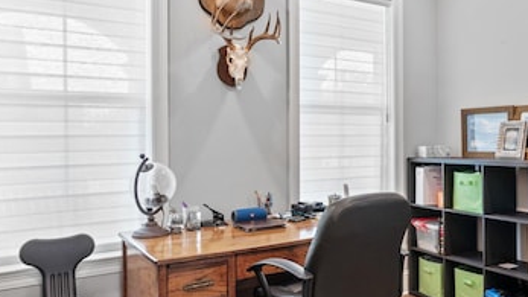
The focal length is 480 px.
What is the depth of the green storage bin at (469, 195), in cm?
327.4
